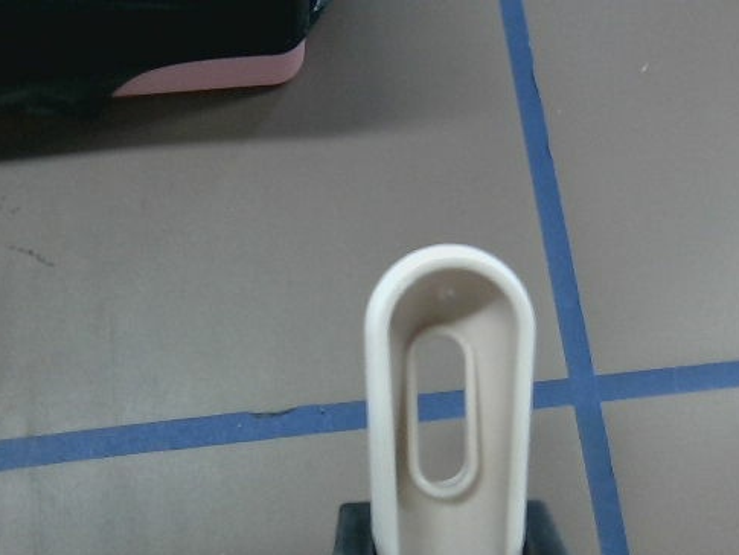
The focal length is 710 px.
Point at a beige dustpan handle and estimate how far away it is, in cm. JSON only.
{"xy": [448, 537], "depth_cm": 15.4}
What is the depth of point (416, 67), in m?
0.278
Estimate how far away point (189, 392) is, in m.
0.243
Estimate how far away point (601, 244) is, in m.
0.267
